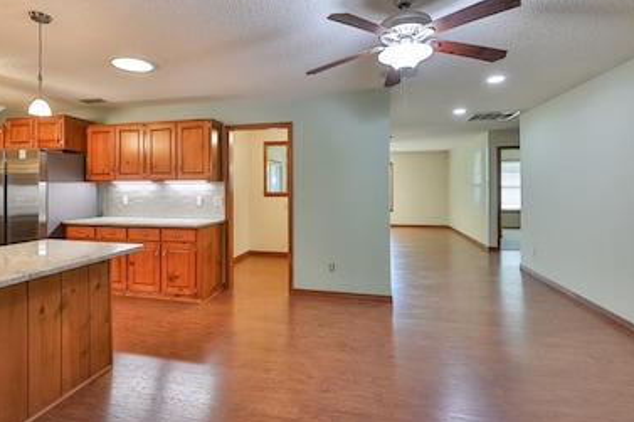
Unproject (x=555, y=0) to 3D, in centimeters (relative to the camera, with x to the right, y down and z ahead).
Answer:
(142, -128, 233)

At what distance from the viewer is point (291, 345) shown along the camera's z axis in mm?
3236

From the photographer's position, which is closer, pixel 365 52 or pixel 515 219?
pixel 365 52

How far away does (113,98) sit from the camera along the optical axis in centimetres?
449

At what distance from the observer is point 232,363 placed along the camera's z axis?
2.88 m

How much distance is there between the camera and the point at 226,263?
4.99 metres

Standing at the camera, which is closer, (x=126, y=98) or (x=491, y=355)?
(x=491, y=355)

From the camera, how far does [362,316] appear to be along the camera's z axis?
3984 mm

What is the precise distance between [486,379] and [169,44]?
11.0ft

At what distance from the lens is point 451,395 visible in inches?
100

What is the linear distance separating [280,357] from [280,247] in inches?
167

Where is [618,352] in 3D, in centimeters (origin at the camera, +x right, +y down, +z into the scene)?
(233, 108, 327)

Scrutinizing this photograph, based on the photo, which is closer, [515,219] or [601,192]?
[601,192]

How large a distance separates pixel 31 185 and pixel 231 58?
3.06 metres

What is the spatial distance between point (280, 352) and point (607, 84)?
4.01 metres

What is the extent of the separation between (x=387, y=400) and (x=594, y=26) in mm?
2913

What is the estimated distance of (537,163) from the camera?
5574 mm

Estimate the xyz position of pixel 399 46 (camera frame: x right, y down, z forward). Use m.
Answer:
(0.44, -0.92, 2.08)

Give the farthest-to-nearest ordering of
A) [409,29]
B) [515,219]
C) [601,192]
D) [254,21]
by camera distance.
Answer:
1. [515,219]
2. [601,192]
3. [254,21]
4. [409,29]

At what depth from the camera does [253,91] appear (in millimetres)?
4269

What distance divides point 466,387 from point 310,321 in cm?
155

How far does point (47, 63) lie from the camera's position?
3125 mm

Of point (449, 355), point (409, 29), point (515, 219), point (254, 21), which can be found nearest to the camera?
point (409, 29)
